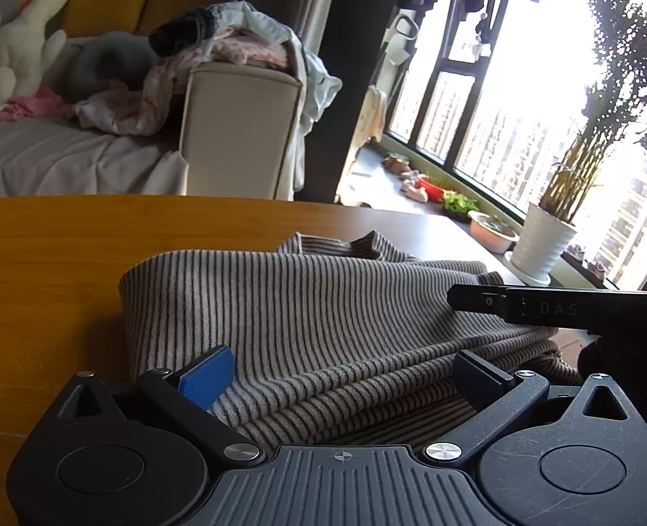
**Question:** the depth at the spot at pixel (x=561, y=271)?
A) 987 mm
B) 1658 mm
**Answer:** B

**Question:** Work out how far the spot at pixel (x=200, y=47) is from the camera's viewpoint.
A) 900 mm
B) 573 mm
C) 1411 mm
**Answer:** B

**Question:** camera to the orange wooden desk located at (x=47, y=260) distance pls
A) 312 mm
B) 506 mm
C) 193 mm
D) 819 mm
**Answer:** C

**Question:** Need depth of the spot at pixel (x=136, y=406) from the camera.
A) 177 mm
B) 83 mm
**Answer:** B

